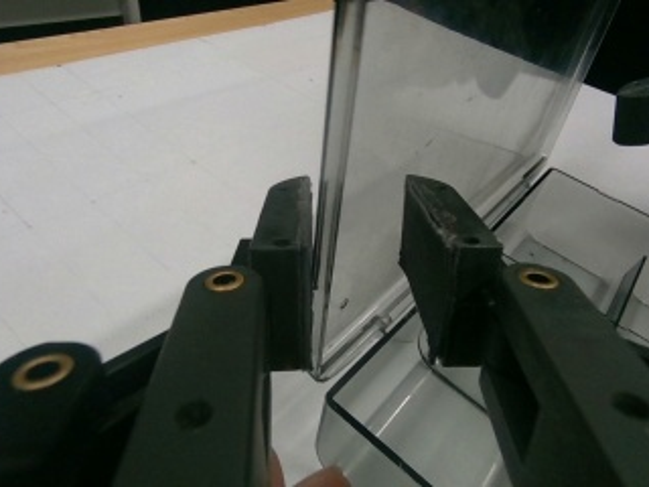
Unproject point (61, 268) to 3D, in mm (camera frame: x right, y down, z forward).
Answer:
(-114, 11, 193)

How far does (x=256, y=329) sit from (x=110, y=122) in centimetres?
26.5

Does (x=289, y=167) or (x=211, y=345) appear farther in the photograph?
(x=289, y=167)

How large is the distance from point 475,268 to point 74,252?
0.608ft

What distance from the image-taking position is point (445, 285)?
0.083 meters

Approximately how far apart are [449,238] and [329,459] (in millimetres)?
86

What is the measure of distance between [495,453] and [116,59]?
364 millimetres

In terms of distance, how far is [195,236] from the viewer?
220mm

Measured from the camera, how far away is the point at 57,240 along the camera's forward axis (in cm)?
20.4

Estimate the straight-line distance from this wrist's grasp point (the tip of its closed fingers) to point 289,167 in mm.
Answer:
177

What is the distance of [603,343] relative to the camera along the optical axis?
0.060 meters

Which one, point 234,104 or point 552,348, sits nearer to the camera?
point 552,348

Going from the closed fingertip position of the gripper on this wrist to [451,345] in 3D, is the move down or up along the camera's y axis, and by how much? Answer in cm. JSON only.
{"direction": "down", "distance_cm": 2.4}

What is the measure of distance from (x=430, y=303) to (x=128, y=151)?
0.753 ft

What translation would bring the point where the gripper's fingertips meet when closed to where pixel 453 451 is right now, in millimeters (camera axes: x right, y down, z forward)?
(40, 81, 52)

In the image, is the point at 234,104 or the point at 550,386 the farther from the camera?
the point at 234,104

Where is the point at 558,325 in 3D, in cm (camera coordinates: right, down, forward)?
(3.4, 1.2, 6.3)

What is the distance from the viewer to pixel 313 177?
27.3 cm

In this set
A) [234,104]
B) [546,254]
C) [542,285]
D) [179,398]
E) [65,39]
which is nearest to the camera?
[179,398]

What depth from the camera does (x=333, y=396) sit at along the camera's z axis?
0.122 m

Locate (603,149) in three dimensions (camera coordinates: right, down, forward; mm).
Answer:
(246, -83, 380)

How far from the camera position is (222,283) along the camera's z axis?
0.250 ft

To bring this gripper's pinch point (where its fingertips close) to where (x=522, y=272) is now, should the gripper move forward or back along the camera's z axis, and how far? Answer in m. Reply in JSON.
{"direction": "back", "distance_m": 0.031}

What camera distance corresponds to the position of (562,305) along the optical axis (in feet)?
0.224

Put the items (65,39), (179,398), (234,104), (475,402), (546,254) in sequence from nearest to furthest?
(179,398) → (475,402) → (546,254) → (234,104) → (65,39)

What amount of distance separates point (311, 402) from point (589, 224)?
18.7 centimetres

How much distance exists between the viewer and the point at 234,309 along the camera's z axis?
6.8 centimetres
